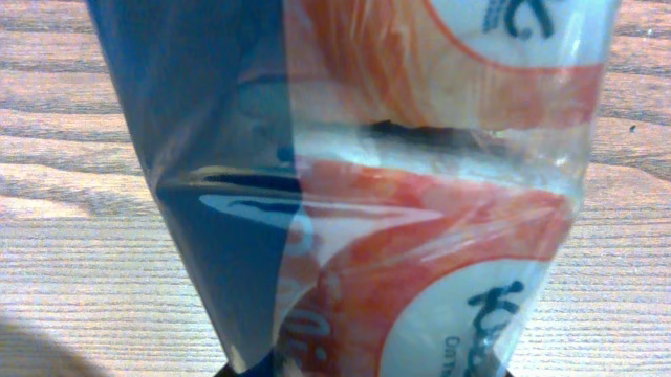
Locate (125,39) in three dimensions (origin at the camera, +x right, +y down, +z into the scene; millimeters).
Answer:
(-67, -48, 106)

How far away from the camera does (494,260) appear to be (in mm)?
129

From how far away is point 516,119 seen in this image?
0.113 metres

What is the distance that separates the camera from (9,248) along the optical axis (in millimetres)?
131

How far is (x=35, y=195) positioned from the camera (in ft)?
0.408

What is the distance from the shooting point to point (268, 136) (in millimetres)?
115

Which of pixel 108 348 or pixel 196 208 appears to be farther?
pixel 108 348

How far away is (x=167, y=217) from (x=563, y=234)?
14.6 cm

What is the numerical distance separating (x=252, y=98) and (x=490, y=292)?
11.5cm

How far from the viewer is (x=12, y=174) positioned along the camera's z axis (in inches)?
4.80

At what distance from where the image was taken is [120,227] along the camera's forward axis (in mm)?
127

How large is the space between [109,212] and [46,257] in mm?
35

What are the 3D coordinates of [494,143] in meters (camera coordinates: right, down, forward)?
(0.054, -0.016, 0.116)

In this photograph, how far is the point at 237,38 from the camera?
0.345 feet

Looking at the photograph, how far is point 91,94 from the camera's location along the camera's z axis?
0.113 metres

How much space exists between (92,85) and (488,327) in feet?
0.562

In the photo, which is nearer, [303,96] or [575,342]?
[303,96]

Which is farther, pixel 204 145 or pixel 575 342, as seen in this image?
pixel 575 342

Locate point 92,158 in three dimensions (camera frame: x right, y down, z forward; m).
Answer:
(-0.087, -0.011, 0.120)

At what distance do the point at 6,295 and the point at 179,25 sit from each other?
0.132m
